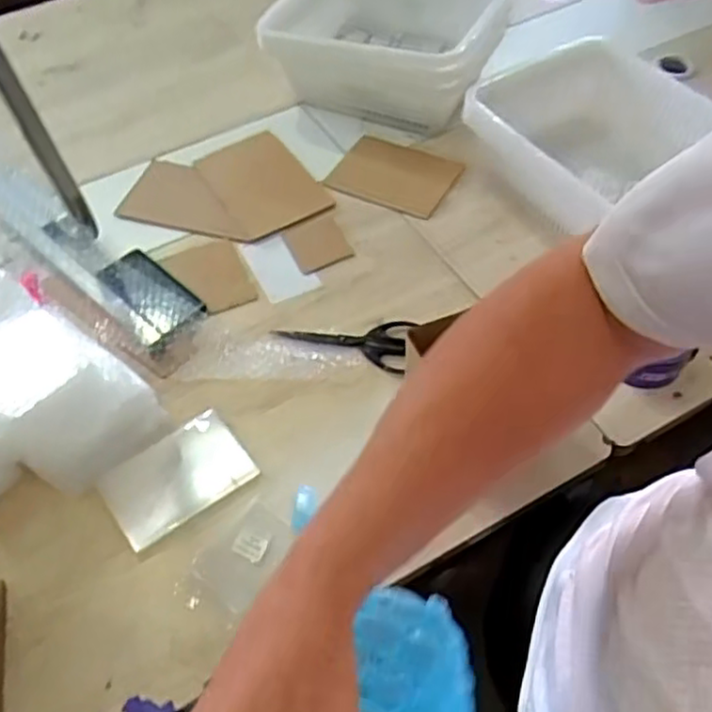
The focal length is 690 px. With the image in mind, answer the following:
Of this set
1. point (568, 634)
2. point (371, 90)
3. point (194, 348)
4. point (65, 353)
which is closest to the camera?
point (568, 634)

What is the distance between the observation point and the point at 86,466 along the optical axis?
762 millimetres

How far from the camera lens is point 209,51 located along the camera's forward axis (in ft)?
4.982

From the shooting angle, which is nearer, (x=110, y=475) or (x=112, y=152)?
(x=110, y=475)

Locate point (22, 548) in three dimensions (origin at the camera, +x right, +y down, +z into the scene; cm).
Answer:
(-36.3, 21.0, 74.3)

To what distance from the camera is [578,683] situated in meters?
0.370

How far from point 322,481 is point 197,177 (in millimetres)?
596

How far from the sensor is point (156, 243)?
3.532 ft

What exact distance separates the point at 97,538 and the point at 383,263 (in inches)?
20.64

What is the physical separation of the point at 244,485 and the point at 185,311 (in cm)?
27.6

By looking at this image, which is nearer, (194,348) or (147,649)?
(147,649)

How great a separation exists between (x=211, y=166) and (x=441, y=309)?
0.475 meters

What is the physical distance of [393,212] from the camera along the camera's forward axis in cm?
106.0

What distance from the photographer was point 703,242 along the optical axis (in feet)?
1.023

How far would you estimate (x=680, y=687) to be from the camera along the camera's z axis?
0.304m

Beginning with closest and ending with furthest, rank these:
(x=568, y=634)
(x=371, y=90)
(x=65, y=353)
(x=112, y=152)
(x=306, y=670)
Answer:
(x=306, y=670)
(x=568, y=634)
(x=65, y=353)
(x=371, y=90)
(x=112, y=152)

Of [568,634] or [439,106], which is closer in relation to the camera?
[568,634]

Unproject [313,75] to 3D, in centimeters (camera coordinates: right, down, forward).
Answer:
(-7.0, -45.7, 116.9)

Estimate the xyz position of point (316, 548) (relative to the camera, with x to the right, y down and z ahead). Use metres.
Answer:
(-0.018, 0.085, 0.302)

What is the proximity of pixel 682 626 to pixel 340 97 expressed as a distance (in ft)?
3.446

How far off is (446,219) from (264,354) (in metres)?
0.375

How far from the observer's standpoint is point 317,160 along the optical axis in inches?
45.66

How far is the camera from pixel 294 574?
0.300 meters
